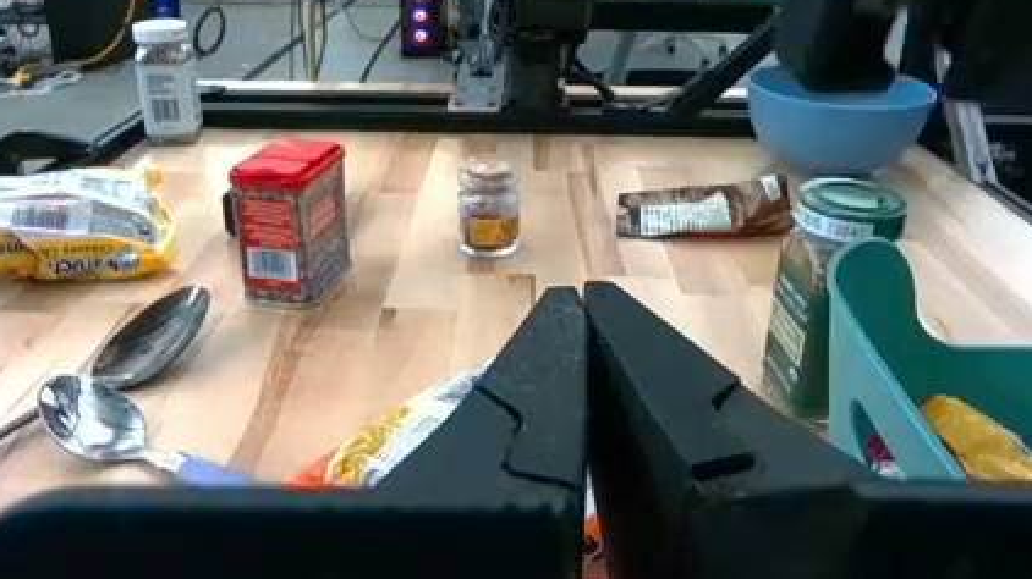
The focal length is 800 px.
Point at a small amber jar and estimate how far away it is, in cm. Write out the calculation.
Location: (487, 182)
Endpoints: (489, 157), (489, 257)
Size in the image = 257 - 157 = 100 px
True size ≈ 6.5 cm
Depth = focal length * true size / size in the image = 800 * 6.5 / 100 = 52.0 cm
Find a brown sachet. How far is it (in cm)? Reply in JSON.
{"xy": [732, 208], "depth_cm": 55.2}
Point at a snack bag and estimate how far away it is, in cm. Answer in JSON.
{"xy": [64, 223], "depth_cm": 47.4}
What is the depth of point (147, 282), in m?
0.482
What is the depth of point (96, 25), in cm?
449.3
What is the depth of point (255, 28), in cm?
505.5
